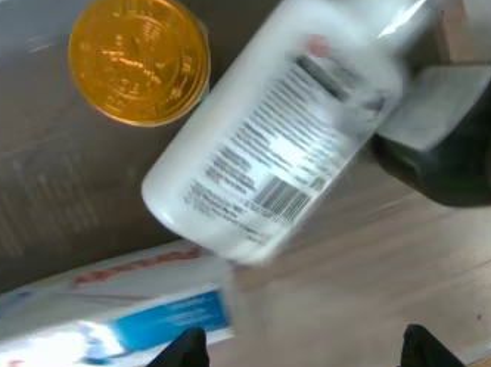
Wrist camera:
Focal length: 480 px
If this camera image were flipped horizontally twice, which side of the white bottle seen at (x=305, y=93) would the gold embossed cap seen at (x=139, y=53) be on: left or right? -> Left.
For an observer opposite the camera and looking at it, does the gold embossed cap seen at (x=139, y=53) appear to the left of the white bottle seen at (x=305, y=93)? -> No.
